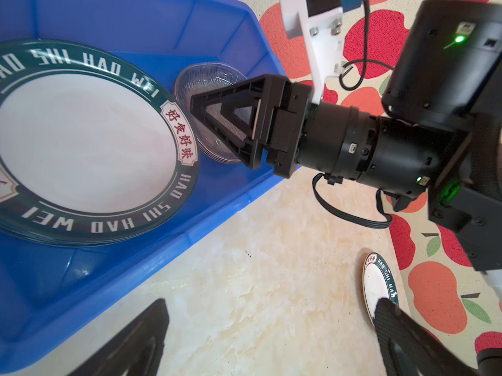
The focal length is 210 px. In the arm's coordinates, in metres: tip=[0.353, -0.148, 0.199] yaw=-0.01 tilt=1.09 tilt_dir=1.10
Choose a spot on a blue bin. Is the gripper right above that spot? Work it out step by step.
Blue bin: at (43, 288)
Where the gripper would land: (152, 304)
Error right in the picture ≈ -0.086 m
Error up in the picture ≈ 0.012 m
Picture right, in the arm's axes = (cos(yaw), sin(yaw)) = (cos(-0.01), sin(-0.01)) = (1.000, -0.010)
Picture up, in the arm's axes = (-sin(yaw), cos(yaw)) = (0.010, 1.000)
Move = error right · picture right + error up · picture up = -0.086 · (1.000, -0.010) + 0.012 · (0.010, 1.000) = (-0.086, 0.013) m
New position = tip + move = (0.353, -0.148) + (-0.086, 0.013) = (0.267, -0.135) m
Distance to move = √((-0.086)² + 0.013²) = 0.087 m
Lined up (within 0.02 m)? 0.087 ≥ 0.02, so no
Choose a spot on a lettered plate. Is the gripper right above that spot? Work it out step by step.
Lettered plate: at (85, 152)
Where the gripper would land: (152, 304)
Error right in the picture ≈ -0.092 m
Error up in the picture ≈ 0.122 m
Picture right, in the arm's axes = (cos(yaw), sin(yaw)) = (cos(-0.01), sin(-0.01)) = (1.000, -0.010)
Picture up, in the arm's axes = (-sin(yaw), cos(yaw)) = (0.010, 1.000)
Move = error right · picture right + error up · picture up = -0.092 · (1.000, -0.010) + 0.122 · (0.010, 1.000) = (-0.091, 0.123) m
New position = tip + move = (0.353, -0.148) + (-0.091, 0.123) = (0.262, -0.025) m
Distance to move = √((-0.091)² + 0.123²) = 0.153 m
Lined up (within 0.02 m)? 0.153 ≥ 0.02, so no
